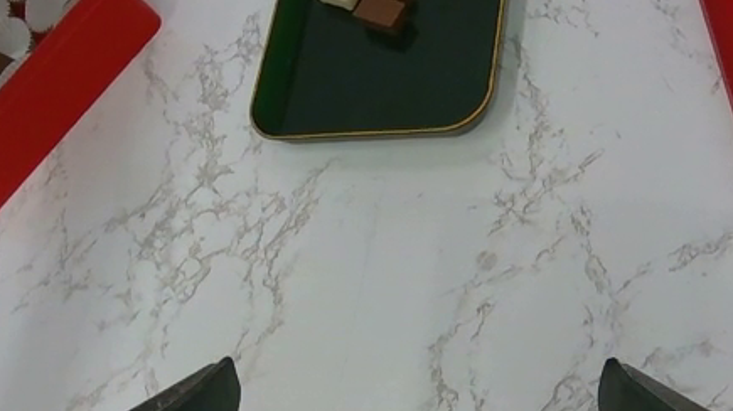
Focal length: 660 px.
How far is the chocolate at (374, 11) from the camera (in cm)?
50.5
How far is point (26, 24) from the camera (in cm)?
59.4
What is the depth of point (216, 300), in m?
0.464
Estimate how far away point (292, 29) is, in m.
0.508
